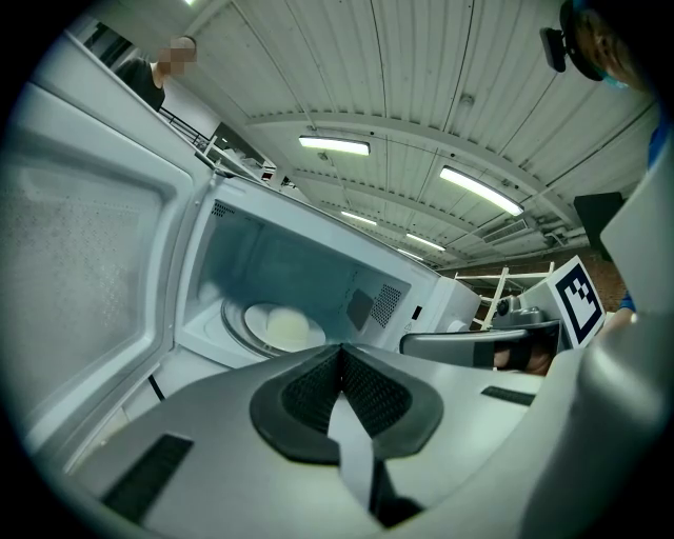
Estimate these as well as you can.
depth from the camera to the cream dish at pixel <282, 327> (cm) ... 25
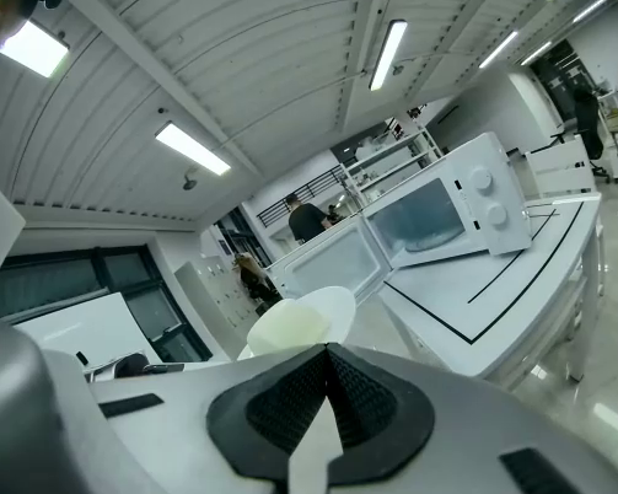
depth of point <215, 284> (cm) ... 280
